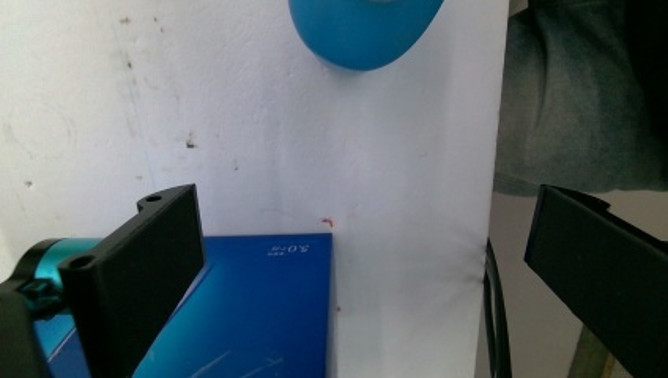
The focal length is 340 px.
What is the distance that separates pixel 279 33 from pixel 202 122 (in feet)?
0.309

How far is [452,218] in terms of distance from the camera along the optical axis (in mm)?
302

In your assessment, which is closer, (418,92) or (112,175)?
(418,92)

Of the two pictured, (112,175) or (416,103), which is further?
(112,175)

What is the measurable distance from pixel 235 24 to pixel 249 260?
0.595ft

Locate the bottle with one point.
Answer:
(366, 30)

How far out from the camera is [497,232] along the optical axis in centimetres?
97.5

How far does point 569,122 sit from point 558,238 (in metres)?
0.320

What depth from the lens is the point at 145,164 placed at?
293mm

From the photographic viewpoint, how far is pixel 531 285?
1.041m

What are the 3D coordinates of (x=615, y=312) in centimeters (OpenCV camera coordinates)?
(5.9, 2.6, 7.1)

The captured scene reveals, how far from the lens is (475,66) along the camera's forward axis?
26.3 cm

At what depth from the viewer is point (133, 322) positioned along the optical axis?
2.69 inches

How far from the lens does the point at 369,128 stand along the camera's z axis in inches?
10.99

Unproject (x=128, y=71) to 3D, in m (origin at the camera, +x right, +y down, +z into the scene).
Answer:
(-0.163, -0.093, 0.269)

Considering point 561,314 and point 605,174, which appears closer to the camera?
point 605,174

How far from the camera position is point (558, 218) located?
87mm

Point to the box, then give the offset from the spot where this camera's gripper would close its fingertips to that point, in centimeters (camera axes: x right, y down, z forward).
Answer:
(252, 314), offset (-6.0, 7.0, 9.7)

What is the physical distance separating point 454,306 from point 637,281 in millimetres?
289
